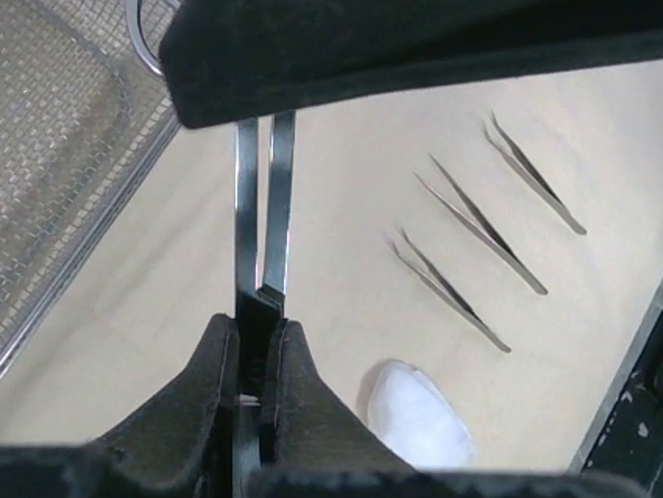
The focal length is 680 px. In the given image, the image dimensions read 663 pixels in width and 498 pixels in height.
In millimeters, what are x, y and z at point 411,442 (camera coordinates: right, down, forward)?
(48, 119, 416)

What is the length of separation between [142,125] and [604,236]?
34.7 centimetres

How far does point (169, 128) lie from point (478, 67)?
0.249m

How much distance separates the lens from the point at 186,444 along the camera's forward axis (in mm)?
78

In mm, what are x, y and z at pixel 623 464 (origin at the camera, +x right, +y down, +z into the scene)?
(218, 161, 514)

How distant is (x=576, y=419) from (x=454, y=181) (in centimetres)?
19.7

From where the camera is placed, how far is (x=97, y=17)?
0.350 m

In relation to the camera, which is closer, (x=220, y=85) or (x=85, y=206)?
(x=220, y=85)

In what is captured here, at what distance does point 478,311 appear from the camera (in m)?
0.458

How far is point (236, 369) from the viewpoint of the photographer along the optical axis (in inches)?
4.25

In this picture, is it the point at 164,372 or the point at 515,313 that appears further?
the point at 515,313

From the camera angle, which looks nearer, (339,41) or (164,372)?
(339,41)

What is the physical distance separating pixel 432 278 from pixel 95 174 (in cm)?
22.0

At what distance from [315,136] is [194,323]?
13.3 centimetres

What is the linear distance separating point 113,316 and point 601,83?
39.5 cm

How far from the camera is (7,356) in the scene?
27.0 centimetres

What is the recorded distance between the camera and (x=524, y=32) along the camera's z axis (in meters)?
0.084

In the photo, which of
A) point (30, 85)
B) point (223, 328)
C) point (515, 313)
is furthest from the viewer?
point (515, 313)

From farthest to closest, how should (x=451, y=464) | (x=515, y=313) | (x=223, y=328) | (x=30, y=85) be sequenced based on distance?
(x=515, y=313), (x=451, y=464), (x=30, y=85), (x=223, y=328)

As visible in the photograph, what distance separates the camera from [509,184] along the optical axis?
474 millimetres

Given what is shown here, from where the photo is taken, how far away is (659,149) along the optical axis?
0.545m

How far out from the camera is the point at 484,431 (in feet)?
1.498

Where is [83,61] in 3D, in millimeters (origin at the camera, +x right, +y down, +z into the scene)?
(-131, -99, 347)
